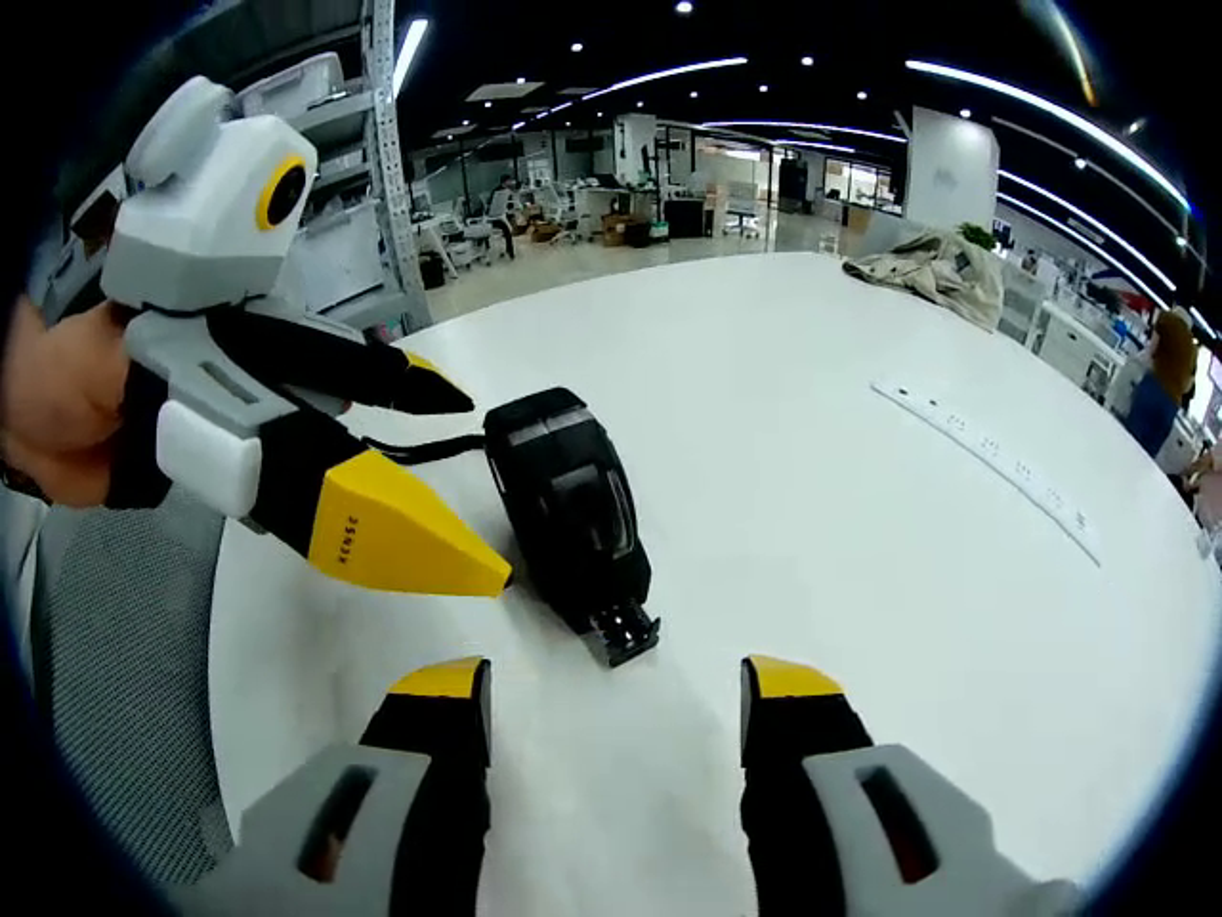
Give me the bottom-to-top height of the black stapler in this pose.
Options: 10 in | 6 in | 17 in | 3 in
3 in
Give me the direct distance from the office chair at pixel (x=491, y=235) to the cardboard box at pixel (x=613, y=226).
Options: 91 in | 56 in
56 in
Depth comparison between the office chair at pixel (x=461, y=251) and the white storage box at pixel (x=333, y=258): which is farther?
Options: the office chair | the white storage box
the office chair
